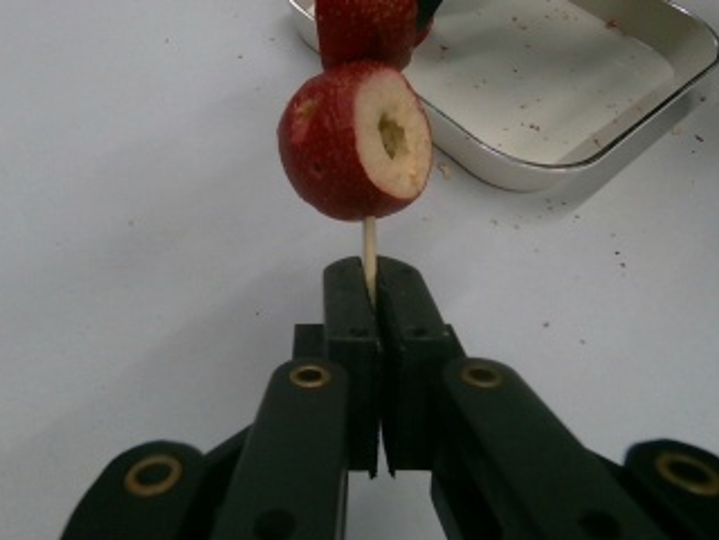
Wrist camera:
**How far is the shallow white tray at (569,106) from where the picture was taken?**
0.207 m

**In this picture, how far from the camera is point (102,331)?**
0.125 m

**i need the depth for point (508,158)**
0.159 m

